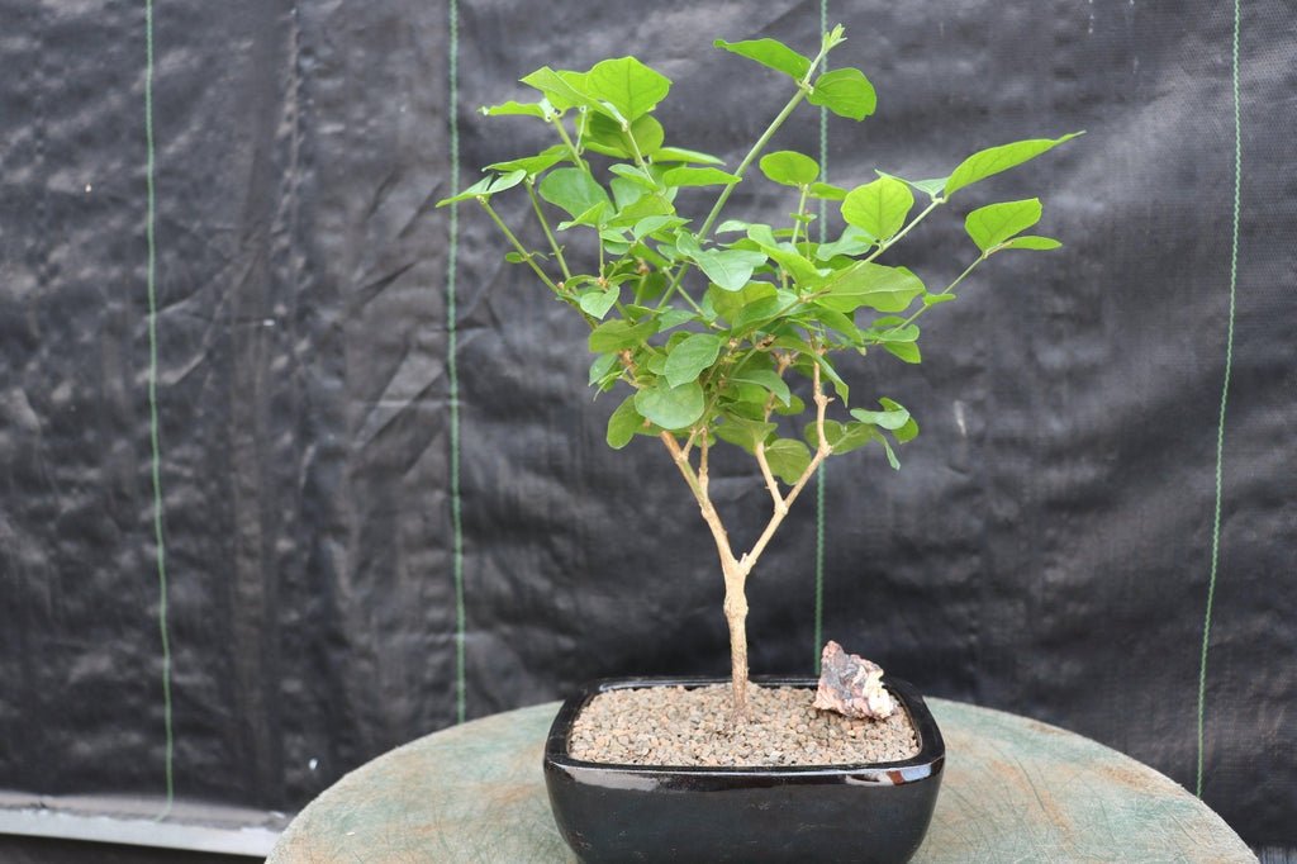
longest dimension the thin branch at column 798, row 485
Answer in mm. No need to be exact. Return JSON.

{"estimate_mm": 120}

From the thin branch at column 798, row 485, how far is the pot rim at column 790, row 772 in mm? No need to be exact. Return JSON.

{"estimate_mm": 163}

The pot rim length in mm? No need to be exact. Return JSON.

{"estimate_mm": 194}

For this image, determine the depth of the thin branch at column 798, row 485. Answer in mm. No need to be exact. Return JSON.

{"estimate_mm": 823}

